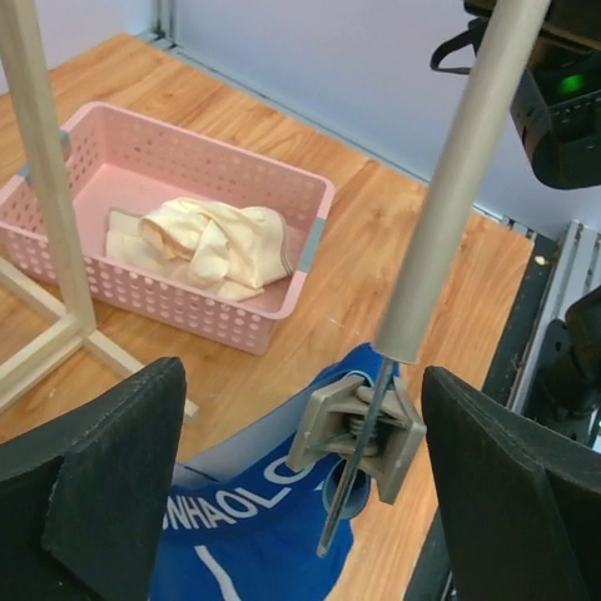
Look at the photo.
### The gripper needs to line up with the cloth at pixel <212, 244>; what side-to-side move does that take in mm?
Left: 90 mm.

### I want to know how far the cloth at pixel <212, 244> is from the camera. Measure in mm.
About 516 mm.

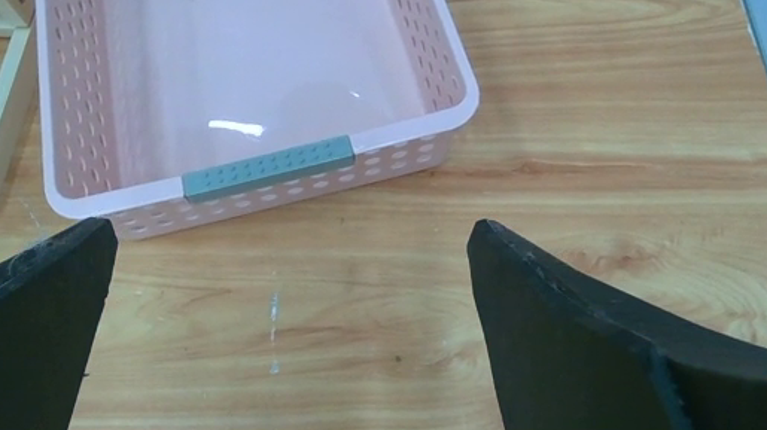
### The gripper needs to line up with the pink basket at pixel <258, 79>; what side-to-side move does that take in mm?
Left: 31 mm.

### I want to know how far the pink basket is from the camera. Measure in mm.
About 408 mm.

